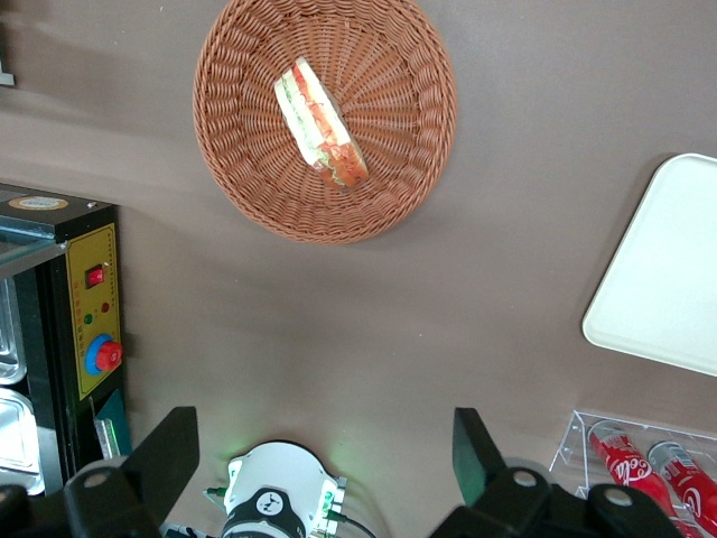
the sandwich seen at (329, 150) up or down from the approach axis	up
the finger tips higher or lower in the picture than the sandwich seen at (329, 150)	lower
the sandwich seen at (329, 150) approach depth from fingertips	282 millimeters
